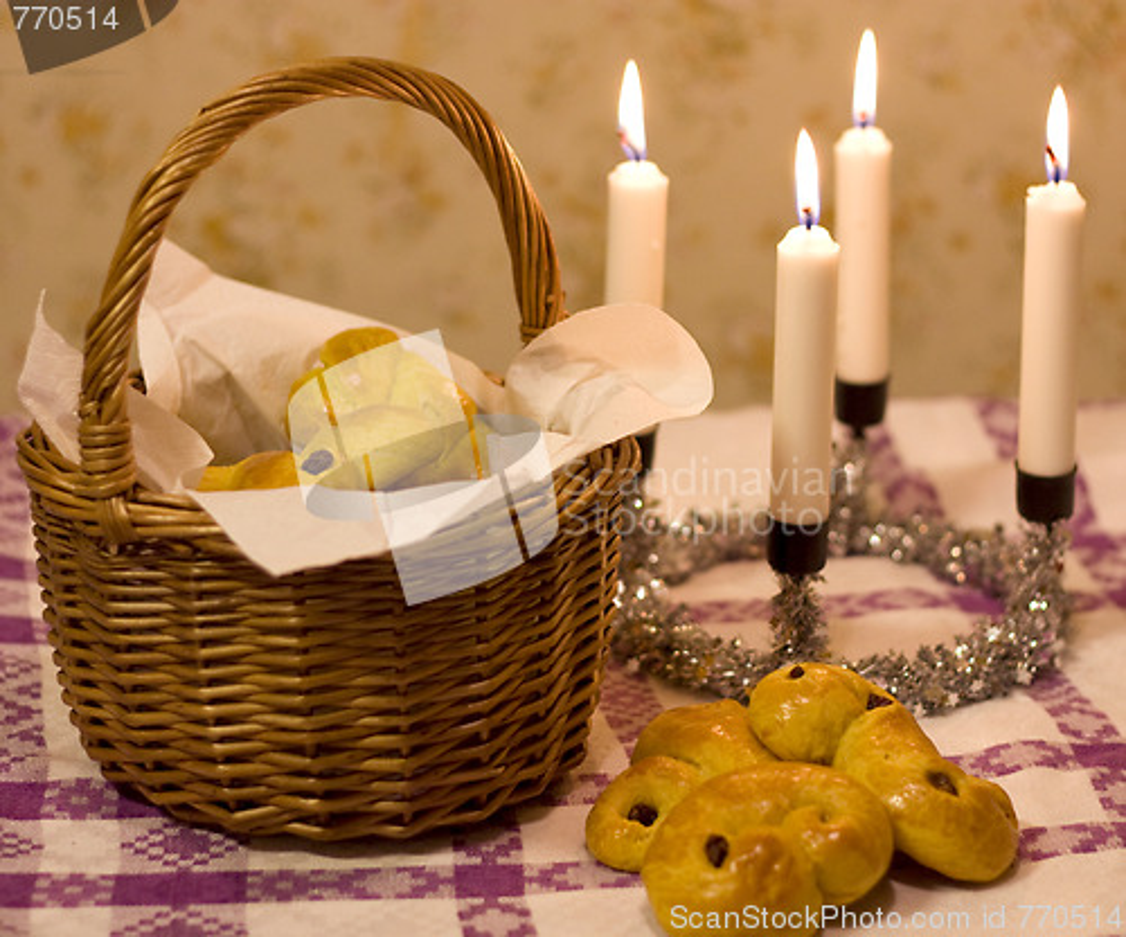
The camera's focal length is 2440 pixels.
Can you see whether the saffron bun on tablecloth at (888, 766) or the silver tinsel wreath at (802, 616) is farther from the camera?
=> silver tinsel wreath
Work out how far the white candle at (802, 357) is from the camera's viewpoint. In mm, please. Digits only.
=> 870
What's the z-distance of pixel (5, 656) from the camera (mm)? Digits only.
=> 931
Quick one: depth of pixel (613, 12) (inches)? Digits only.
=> 49.6
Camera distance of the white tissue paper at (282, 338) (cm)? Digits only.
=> 91.5
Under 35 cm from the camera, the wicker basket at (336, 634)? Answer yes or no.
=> No
